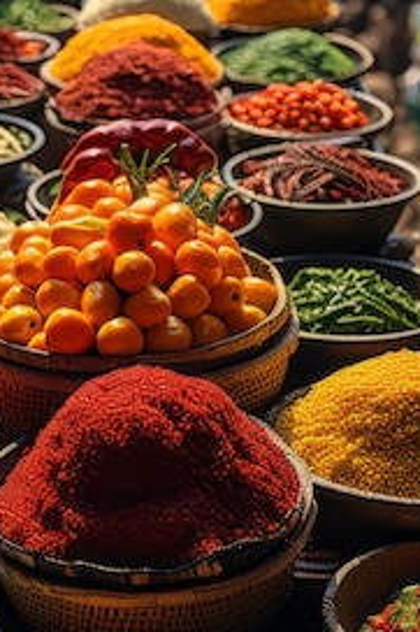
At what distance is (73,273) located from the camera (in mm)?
3523

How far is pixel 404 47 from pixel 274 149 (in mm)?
11967

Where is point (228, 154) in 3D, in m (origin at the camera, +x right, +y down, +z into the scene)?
(0.07, -0.64, 5.62)

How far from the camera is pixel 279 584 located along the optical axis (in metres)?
3.09

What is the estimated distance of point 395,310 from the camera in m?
4.26

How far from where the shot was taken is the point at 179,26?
6.69 meters

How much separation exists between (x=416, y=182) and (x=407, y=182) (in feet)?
0.20

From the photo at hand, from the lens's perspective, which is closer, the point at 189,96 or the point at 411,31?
the point at 189,96

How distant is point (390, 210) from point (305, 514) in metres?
1.82

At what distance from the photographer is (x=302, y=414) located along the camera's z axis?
3.64 metres

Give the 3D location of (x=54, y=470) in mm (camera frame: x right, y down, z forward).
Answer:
(-332, 329, 3053)

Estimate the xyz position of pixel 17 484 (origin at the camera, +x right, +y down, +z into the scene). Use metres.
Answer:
(-0.42, 0.37, 3.14)

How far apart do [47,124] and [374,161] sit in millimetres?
1291

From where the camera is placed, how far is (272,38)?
669cm

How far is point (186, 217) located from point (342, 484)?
2.51ft

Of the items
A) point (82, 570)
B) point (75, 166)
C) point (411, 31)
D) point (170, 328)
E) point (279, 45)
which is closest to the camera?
point (82, 570)

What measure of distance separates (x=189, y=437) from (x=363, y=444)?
615 mm

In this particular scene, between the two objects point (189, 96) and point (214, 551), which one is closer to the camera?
point (214, 551)

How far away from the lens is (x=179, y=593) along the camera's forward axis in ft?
9.56

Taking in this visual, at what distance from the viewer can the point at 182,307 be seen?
3.47 m

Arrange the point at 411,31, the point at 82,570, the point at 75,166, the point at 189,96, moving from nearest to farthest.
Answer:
1. the point at 82,570
2. the point at 75,166
3. the point at 189,96
4. the point at 411,31

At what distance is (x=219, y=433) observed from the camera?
306cm

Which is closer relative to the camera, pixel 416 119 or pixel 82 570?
pixel 82 570
